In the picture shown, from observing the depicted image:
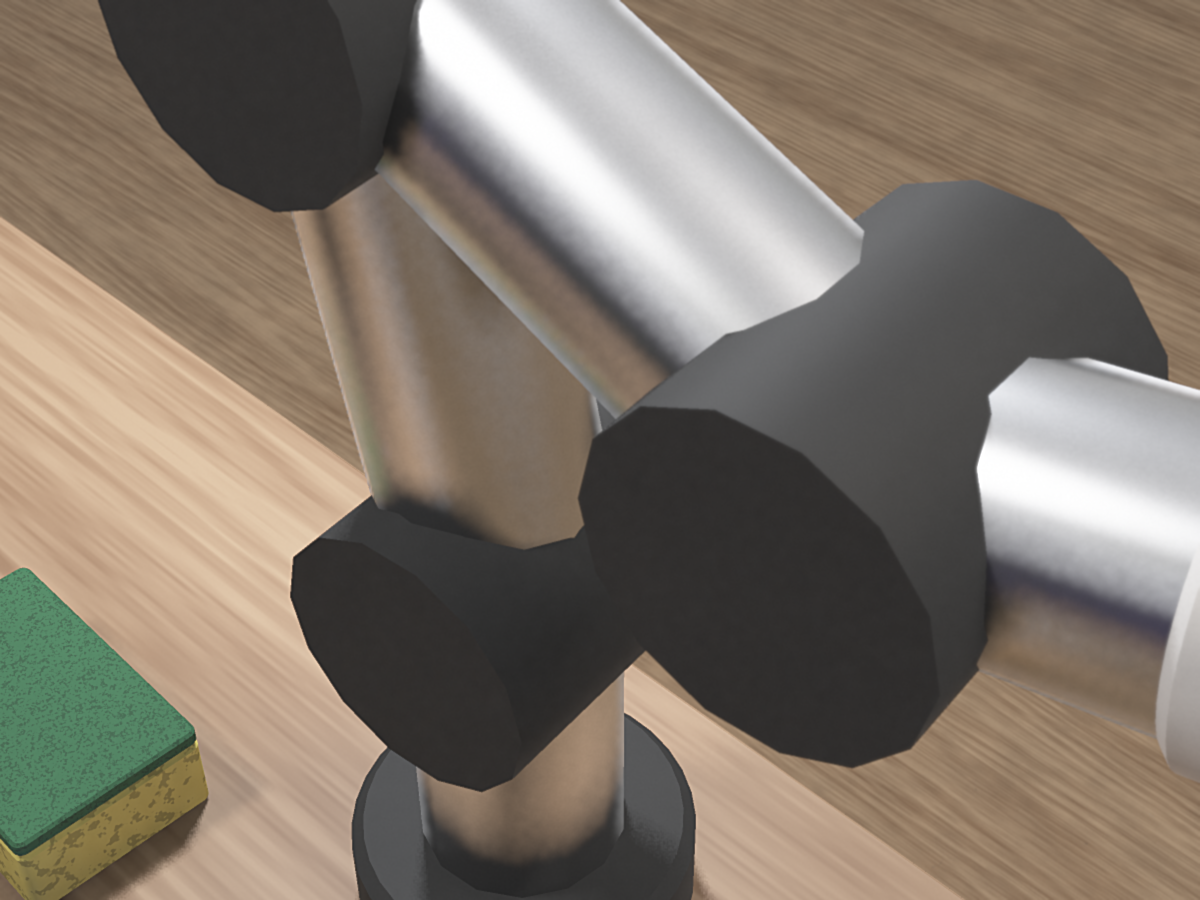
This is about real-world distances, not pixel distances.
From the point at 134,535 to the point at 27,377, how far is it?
0.360 feet

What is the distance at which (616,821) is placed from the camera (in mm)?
593

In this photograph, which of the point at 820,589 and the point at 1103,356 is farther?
the point at 1103,356

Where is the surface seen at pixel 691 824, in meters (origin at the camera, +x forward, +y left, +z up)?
(0.607, -0.028, -0.115)

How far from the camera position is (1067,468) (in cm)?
34.2

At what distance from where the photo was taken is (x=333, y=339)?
47.3cm

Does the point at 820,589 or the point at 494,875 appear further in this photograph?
the point at 494,875

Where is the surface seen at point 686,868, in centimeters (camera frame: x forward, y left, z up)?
(59.7, -2.6, -12.6)

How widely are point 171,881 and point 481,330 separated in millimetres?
263

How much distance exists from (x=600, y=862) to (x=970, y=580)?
276 millimetres

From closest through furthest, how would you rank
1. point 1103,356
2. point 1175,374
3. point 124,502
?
point 1103,356 < point 124,502 < point 1175,374

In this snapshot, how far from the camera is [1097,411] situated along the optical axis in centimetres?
34.7

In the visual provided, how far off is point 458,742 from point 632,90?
197 mm

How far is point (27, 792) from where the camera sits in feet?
2.013

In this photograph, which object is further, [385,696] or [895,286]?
[385,696]

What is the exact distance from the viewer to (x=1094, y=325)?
0.373 m

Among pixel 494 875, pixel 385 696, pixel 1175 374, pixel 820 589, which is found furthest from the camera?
pixel 1175 374

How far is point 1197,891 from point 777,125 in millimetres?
1232

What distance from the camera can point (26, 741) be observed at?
628mm

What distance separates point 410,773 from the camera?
0.619 metres

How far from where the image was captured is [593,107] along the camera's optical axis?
0.385 m

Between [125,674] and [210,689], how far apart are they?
0.154 ft

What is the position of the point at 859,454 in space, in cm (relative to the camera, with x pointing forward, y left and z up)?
(33.7, -4.4, -0.1)
